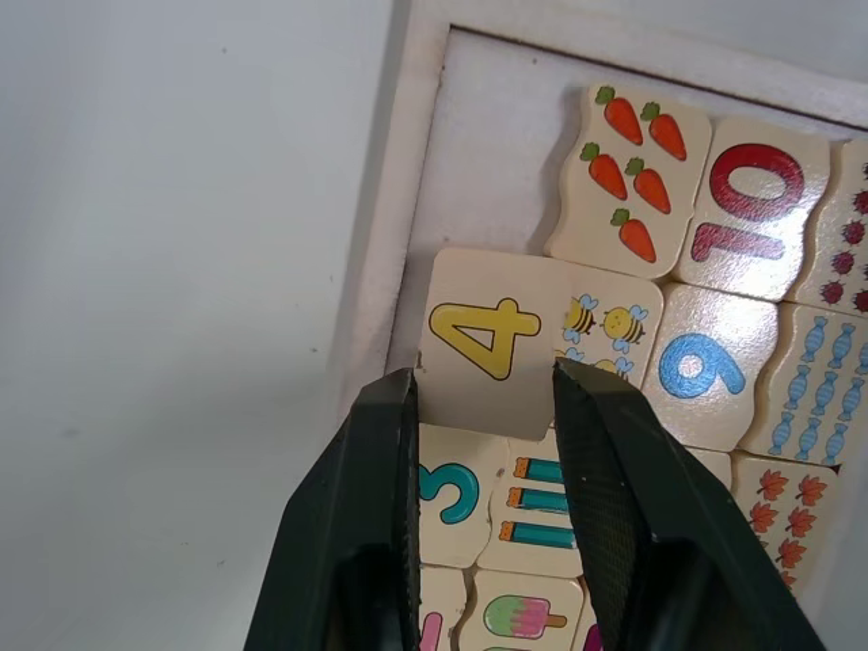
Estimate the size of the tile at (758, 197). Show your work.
Actual size ≈ 3.5 cm
Endpoints: (731, 291), (779, 127)
Size in pixels = √((779 - 731)² + (291 - 127)²) = 171 px
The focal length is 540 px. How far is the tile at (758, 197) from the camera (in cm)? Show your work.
Distance from the camera = focal length × actual size / size in pixels = 540 × 3.5 / 171 = 11.1 cm
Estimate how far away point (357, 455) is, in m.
0.072
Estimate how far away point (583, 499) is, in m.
0.084
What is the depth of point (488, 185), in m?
0.108
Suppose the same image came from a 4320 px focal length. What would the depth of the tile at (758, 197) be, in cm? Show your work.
Distance from the camera = focal length × actual size / size in pixels = 4320 × 3.5 / 171 = 88.4 cm
